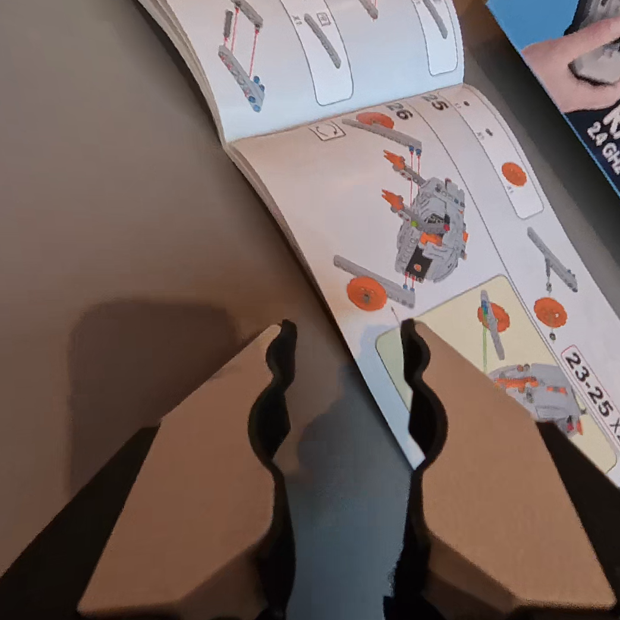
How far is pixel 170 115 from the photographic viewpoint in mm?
186

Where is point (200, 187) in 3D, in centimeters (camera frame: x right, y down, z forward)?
(-3.6, -4.0, 17.8)

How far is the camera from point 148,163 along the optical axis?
17.6 cm

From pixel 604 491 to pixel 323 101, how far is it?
0.172 m

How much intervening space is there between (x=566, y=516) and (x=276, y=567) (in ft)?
0.150

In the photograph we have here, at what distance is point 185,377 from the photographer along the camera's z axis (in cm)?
15.0

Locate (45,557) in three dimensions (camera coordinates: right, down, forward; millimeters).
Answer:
(-38, 36, 69)

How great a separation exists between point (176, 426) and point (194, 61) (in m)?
0.135

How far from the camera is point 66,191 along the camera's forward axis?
16.4cm

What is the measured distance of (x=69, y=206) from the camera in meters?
0.163

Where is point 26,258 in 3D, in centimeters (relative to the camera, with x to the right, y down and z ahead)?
(-8.2, -1.3, 15.3)

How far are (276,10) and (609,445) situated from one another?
209mm

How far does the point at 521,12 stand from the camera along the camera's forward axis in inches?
8.58

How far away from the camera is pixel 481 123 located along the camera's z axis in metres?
0.216

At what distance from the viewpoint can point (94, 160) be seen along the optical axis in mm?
171

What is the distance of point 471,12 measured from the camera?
0.853 ft
